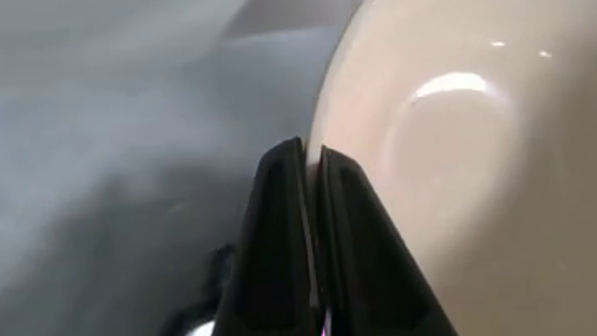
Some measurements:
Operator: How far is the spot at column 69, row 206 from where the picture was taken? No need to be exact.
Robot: About 26 in
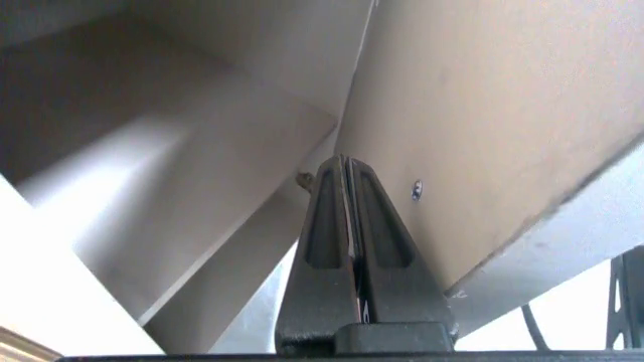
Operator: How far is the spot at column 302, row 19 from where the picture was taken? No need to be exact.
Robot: About 18 in
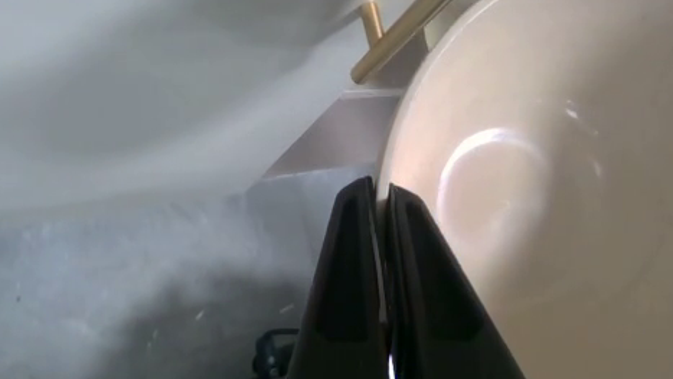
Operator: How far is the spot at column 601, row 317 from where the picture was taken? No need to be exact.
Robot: About 7 in
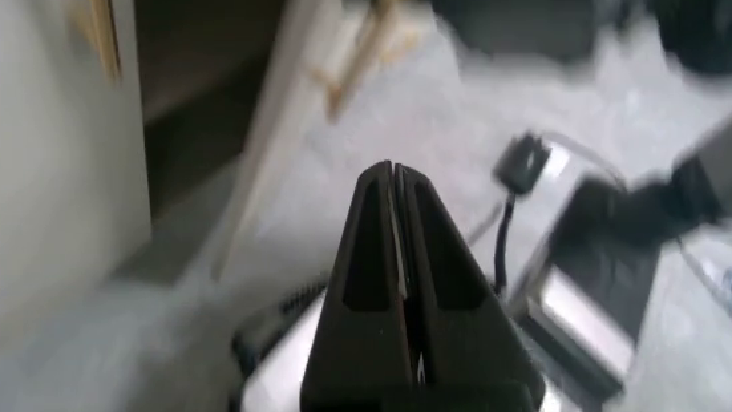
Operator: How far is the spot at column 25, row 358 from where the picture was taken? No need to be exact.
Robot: About 25 in
